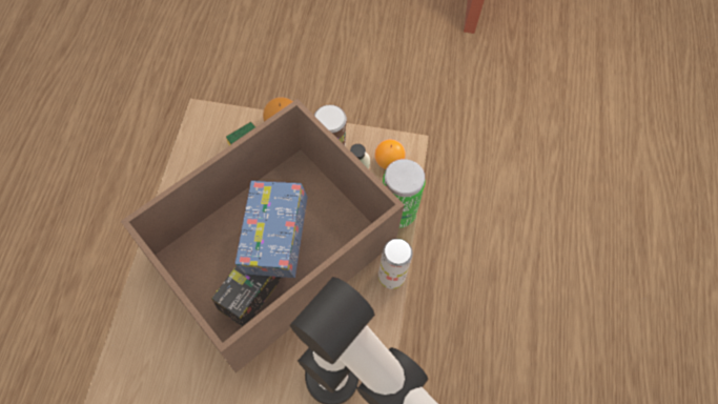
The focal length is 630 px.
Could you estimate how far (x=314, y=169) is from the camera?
1333 millimetres

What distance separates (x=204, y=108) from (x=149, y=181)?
102.3cm

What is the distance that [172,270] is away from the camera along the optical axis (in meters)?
1.221

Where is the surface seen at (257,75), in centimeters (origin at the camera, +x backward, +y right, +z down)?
(-254.3, -41.6, -51.7)

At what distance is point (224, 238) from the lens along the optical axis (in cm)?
125.6

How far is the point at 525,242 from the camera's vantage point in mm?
2262

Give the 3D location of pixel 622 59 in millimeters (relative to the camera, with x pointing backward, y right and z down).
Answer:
(-2641, 1083, -586)

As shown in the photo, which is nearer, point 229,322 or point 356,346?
point 356,346

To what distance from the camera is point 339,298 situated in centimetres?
77.0

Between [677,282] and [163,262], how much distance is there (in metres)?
1.786

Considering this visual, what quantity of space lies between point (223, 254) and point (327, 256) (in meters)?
0.207

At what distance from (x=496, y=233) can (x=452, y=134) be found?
0.433 m

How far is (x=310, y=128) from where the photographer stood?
1.224 m

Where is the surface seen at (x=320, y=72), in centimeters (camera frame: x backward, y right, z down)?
(-256.1, -16.0, -53.1)

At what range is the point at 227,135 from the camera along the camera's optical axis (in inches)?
52.58

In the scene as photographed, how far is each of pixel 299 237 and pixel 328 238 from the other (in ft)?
0.431

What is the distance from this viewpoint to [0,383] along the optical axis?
197.2 cm

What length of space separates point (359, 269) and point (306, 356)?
297mm

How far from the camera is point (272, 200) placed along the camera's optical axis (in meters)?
1.128
